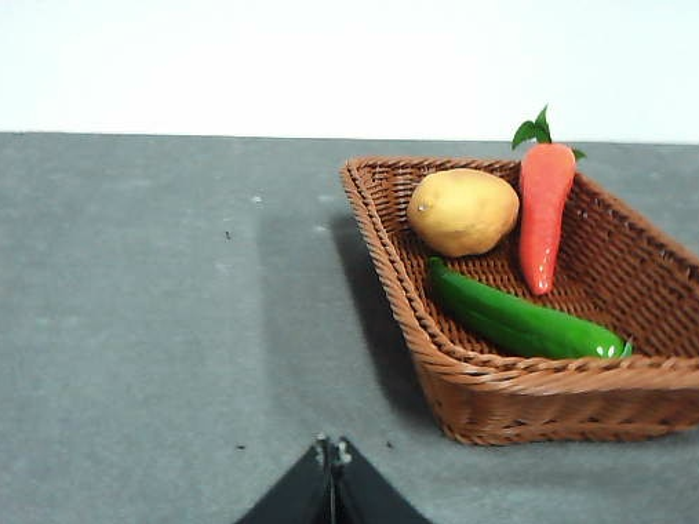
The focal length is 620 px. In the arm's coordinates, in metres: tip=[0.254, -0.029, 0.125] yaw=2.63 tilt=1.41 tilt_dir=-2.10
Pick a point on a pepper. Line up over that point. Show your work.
Pepper: at (519, 317)
Where the gripper would land: below the image
Error right in the image ≈ 0.111 m
Error up in the image ≈ 0.208 m
Image right, in the arm's axes = (cos(yaw), sin(yaw)) = (cos(2.63), sin(2.63)) = (-0.872, 0.490)
Image up, in the arm's axes = (-sin(yaw), cos(yaw)) = (-0.490, -0.872)
Move = error right × image right + error up × image up = 0.111 × (-0.872, 0.490) + 0.208 × (-0.490, -0.872) = (-0.199, -0.127) m
Goal = tip + move = (0.254, -0.029) + (-0.199, -0.127) = (0.055, -0.156) m
Distance to move = √((-0.199)² + (-0.127)²) = 0.236 m
Lined up before moving (within 0.02 m)? 0.236 ≥ 0.02, so no
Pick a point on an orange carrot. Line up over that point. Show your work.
Orange carrot: at (543, 213)
Where the gripper would land: below the image
Error right in the image ≈ 0.157 m
Error up in the image ≈ 0.333 m
Image right, in the arm's axes = (cos(yaw), sin(yaw)) = (cos(2.63), sin(2.63)) = (-0.872, 0.490)
Image up, in the arm's axes = (-sin(yaw), cos(yaw)) = (-0.490, -0.872)
Move = error right × image right + error up × image up = 0.157 × (-0.872, 0.490) + 0.333 × (-0.490, -0.872) = (-0.300, -0.213) m
Goal = tip + move = (0.254, -0.029) + (-0.300, -0.213) = (-0.046, -0.242) m
Distance to move = √((-0.300)² + (-0.213)²) = 0.368 m
Lined up before moving (within 0.02 m)? 0.368 ≥ 0.02, so no
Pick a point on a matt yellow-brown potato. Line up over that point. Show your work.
Matt yellow-brown potato: at (463, 210)
Where the gripper would land: below the image
Error right in the image ≈ 0.096 m
Error up in the image ≈ 0.320 m
Image right, in the arm's axes = (cos(yaw), sin(yaw)) = (cos(2.63), sin(2.63)) = (-0.872, 0.490)
Image up, in the arm's axes = (-sin(yaw), cos(yaw)) = (-0.490, -0.872)
Move = error right × image right + error up × image up = 0.096 × (-0.872, 0.490) + 0.320 × (-0.490, -0.872) = (-0.241, -0.232) m
Goal = tip + move = (0.254, -0.029) + (-0.241, -0.232) = (0.013, -0.261) m
Distance to move = √((-0.241)² + (-0.232)²) = 0.335 m
Lined up before moving (within 0.02 m)? 0.335 ≥ 0.02, so no
